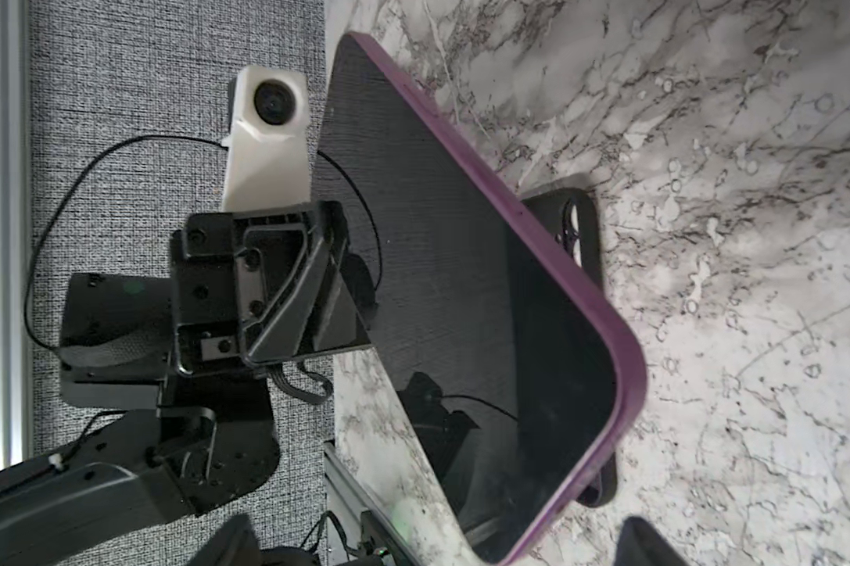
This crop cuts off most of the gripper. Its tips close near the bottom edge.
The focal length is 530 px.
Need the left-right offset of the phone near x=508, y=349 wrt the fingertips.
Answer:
0.016 metres to the right
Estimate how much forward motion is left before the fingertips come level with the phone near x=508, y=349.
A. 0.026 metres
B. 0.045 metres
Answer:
A
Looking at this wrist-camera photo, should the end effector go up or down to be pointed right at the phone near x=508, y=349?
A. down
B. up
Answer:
B
